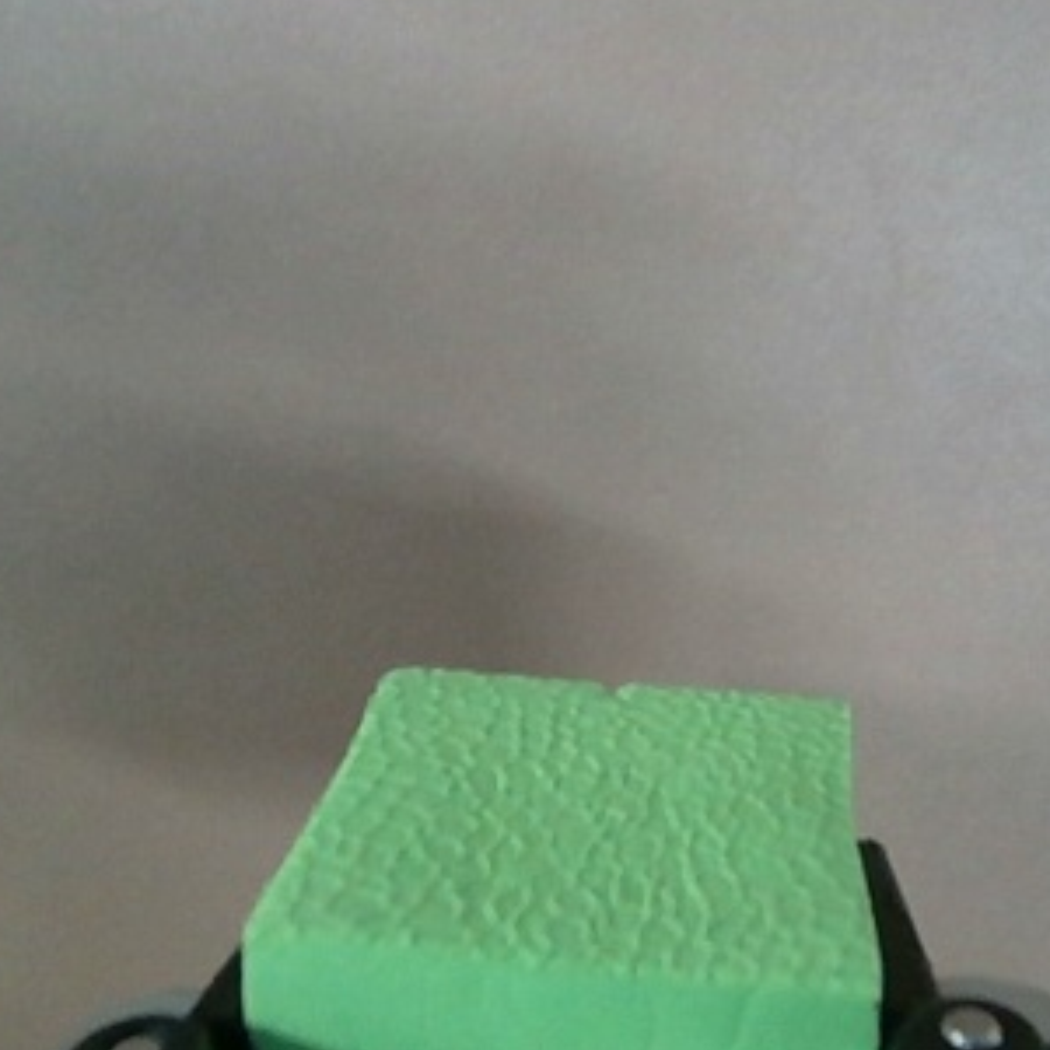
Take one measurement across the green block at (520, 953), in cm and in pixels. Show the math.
Actual size ~ 5.7 cm
Edge pixels: (243, 953), (876, 953)
Size in pixels = 876 - 243 = 633 px
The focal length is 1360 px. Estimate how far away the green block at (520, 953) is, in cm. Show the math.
Distance from the camera = focal length * actual size / size in pixels = 1360 * 5.7 / 633 = 12.2 cm
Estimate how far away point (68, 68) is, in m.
0.256
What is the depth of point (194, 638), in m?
0.268
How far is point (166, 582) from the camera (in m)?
0.267
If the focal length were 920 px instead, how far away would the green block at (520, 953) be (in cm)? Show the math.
Distance from the camera = focal length * actual size / size in pixels = 920 * 5.7 / 633 = 8.3 cm
